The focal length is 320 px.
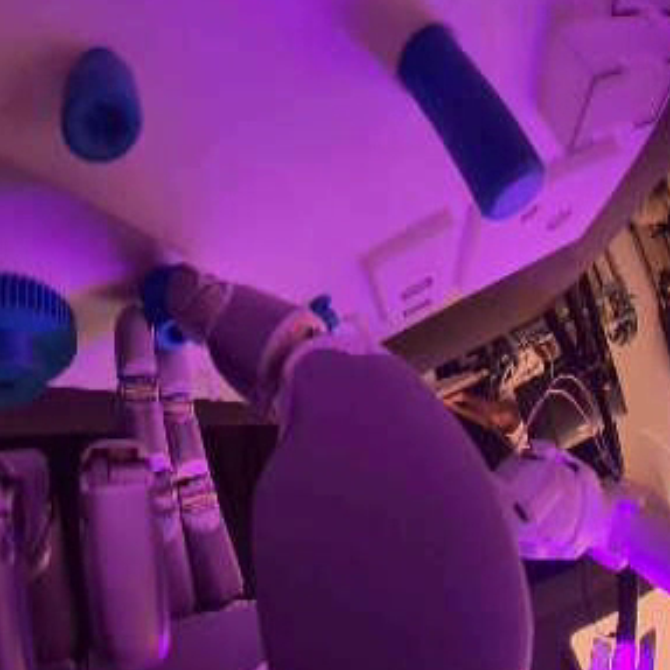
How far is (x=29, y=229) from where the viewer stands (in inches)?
2.46

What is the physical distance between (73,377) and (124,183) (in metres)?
0.111

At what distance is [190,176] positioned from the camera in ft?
0.278

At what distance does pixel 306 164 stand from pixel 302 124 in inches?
0.56

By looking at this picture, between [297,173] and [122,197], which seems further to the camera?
[297,173]

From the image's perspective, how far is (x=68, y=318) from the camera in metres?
0.092

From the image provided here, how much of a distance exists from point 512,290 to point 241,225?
0.355 m

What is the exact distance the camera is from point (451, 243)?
19.1 centimetres

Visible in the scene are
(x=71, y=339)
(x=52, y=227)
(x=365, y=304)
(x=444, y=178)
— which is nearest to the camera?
(x=52, y=227)

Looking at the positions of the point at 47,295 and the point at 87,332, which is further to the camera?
the point at 87,332

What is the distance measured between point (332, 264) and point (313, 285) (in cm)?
1.7

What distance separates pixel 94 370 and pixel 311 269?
0.411 ft

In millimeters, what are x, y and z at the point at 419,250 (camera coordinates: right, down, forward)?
(47, -38, 177)

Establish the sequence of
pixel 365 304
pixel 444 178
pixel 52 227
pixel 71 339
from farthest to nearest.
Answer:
pixel 365 304 > pixel 444 178 > pixel 71 339 > pixel 52 227

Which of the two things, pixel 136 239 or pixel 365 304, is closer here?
pixel 136 239

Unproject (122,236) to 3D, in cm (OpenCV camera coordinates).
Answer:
(-6.6, -2.9, 8.7)

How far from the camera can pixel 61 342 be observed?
0.296 ft

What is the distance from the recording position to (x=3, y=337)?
0.066 meters

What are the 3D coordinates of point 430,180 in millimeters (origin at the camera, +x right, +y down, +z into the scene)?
(44, -56, 139)

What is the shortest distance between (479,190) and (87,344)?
15.6 centimetres

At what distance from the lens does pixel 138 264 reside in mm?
101

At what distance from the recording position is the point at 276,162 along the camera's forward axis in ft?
0.320

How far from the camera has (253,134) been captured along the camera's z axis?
0.085 m
